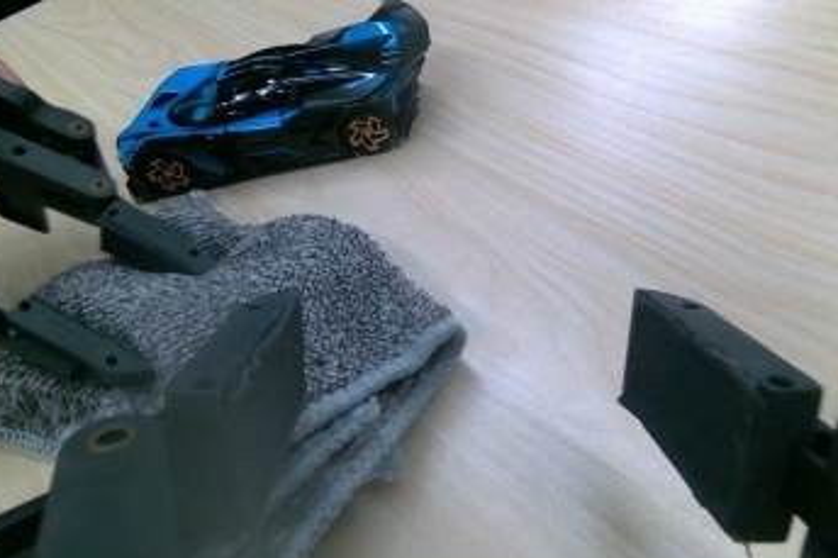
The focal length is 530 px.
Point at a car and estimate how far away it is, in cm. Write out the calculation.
Pixel: (305, 103)
Opposite edges: (123, 163), (421, 64)
Apparent span = sqrt((421 - 123)**2 + (163 - 64)**2) = 314 px
Physical span ~ 13.4 cm
Depth = focal length * physical span / apparent span = 530 * 13.4 / 314 = 22.6 cm
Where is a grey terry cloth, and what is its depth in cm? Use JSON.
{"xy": [383, 335], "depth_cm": 13.5}
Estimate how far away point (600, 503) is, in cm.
12.8
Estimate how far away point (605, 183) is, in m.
0.192
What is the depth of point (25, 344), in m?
0.144
